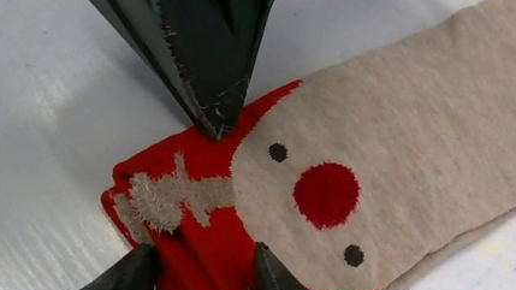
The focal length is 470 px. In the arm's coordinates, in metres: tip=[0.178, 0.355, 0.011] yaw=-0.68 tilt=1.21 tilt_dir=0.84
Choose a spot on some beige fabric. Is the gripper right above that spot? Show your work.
Beige fabric: pixel (456, 120)
Going straight down, the gripper lands at: (201, 259)
Offset right in the image ≈ 0.101 m
Offset up in the image ≈ 0.060 m
Image right, in the arm's axes = (cos(yaw), sin(yaw)) = (cos(-0.68), sin(-0.68)) = (0.778, -0.629)
Image up, in the arm's axes = (-sin(yaw), cos(yaw)) = (0.629, 0.778)
Move = offset right × image right + offset up × image up = 0.101 × (0.778, -0.629) + 0.060 × (0.629, 0.778) = (0.116, -0.017) m
Target = tip + move = (0.178, 0.355) + (0.116, -0.017) = (0.294, 0.338) m
Length of the move = √(0.116² + (-0.017)²) = 0.117 m
Lined up (within 0.02 m)? 0.117 ≥ 0.02, so no
